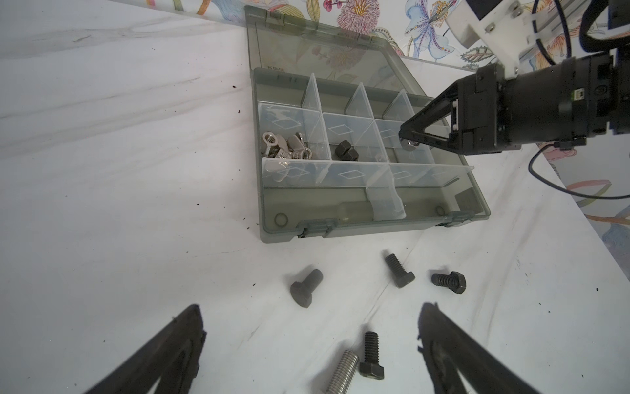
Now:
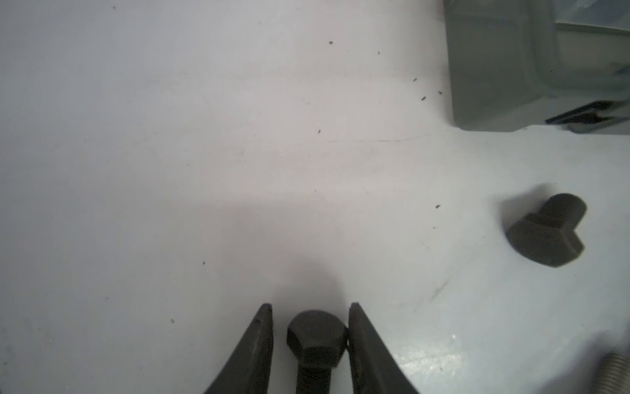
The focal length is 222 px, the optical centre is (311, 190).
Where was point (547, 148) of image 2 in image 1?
[313, 246]
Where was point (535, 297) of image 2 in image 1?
[307, 327]
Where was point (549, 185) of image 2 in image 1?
[312, 265]
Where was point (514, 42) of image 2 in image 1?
[260, 214]
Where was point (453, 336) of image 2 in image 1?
[261, 359]
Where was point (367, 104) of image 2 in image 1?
[216, 234]
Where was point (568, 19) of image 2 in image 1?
[317, 185]
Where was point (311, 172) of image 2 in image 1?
[180, 275]
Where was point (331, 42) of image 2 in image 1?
[198, 204]
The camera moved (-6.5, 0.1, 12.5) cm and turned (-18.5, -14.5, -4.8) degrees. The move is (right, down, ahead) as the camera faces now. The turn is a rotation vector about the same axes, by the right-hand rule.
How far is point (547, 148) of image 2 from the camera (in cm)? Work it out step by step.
Match in image 1: (313, 246)
Lens distortion: small
With the camera's turn undone = (313, 246) rotated by (18.5, 14.5, 4.8) degrees = (368, 176)
Shift in x = 368 − 547 = -179 px
Pixels from centre = 368 − 311 = 57 px
Depth = (focal length × move right − pixels from centre × move ahead) / shift = (222 × (-6.5) − 57 × 12.5) / (-179) = (-1443 − 712.5) / (-179) = -2155.5 / (-179) = 12.0 cm
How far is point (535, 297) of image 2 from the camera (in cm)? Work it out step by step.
Match in image 1: (307, 327)
Lens distortion: small, but non-square pixels can throw off triangulation
Depth by eye ≈ 10.9 cm
